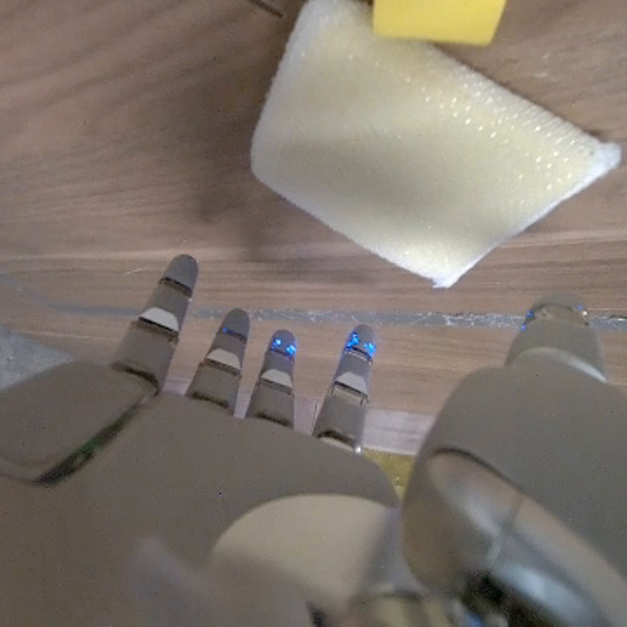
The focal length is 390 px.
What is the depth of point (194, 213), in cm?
21.2
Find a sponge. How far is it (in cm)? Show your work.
Pixel: (420, 148)
Edges: (278, 69), (533, 222)
Span in the image = sqrt((533 - 278)^2 + (222 - 69)^2) = 297 px
Real span ≈ 10.0 cm
Depth = focal length * real span / span in the image = 390 * 10.0 / 297 = 13.1 cm
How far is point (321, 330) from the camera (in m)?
0.319
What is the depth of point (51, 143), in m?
0.187
